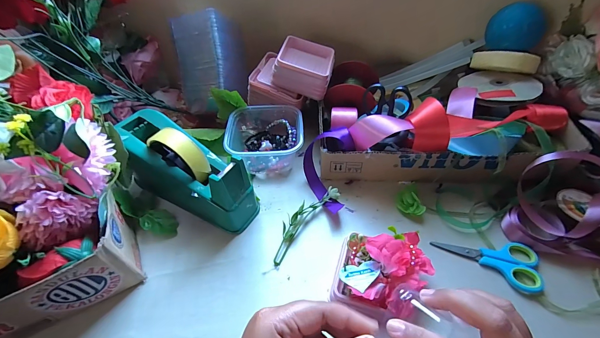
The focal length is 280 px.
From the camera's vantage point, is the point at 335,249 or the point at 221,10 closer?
the point at 335,249

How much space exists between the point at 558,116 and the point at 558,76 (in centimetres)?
12.6

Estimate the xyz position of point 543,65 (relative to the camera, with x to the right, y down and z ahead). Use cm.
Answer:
(43.6, -18.6, 50.8)

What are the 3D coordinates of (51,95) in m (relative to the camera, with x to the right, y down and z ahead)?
(-0.274, -0.081, 0.313)

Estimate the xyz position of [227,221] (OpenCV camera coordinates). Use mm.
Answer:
(-96, 69, 373)

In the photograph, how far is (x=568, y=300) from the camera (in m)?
0.314

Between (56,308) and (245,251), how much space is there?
0.203 meters

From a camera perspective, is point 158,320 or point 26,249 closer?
point 26,249

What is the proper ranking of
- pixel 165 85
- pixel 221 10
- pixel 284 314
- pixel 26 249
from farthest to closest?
pixel 165 85 > pixel 221 10 > pixel 26 249 > pixel 284 314

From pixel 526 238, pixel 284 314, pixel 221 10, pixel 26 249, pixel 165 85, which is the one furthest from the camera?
pixel 165 85

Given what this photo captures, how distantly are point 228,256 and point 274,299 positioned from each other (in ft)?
0.271

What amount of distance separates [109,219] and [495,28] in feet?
2.079

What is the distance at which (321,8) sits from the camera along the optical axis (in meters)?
0.534

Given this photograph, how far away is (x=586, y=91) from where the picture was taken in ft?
1.475

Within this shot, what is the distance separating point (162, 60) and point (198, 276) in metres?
0.447

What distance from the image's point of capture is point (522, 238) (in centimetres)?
35.7

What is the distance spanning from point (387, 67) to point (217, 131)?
14.24 inches

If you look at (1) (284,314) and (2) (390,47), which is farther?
(2) (390,47)

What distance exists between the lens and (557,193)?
38.9 centimetres

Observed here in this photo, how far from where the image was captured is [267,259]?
14.22 inches

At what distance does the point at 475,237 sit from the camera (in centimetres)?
37.3

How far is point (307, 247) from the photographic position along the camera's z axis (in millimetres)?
373

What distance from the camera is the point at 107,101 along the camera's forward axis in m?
0.418
